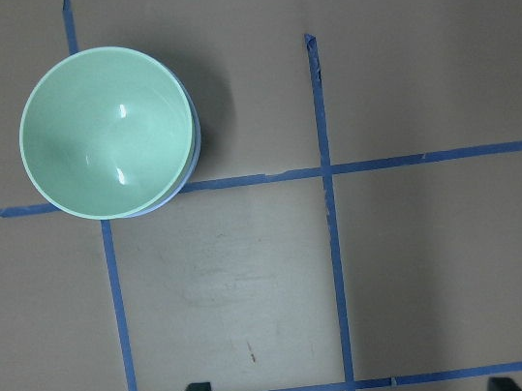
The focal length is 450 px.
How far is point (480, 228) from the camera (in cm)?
47.0
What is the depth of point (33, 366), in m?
0.494
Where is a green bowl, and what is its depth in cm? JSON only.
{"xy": [105, 131], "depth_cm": 44.7}
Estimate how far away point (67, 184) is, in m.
0.408
